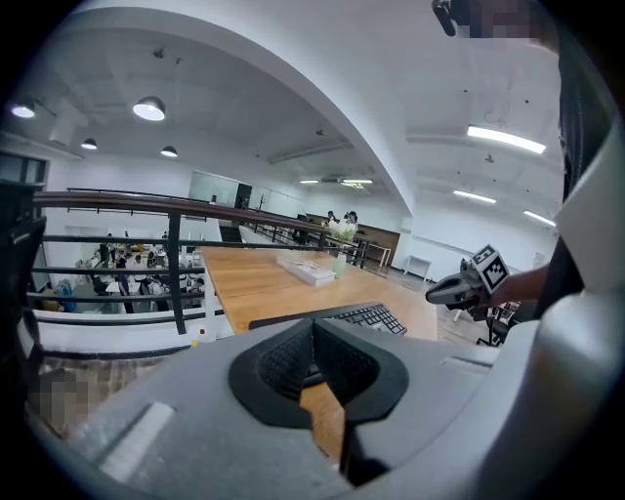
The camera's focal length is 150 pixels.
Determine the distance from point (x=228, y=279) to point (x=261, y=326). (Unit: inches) about 11.3 in
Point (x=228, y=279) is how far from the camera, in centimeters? about 46.9 cm
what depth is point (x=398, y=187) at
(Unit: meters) about 2.741 m
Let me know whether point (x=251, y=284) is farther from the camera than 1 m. no
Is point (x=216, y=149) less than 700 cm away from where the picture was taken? yes
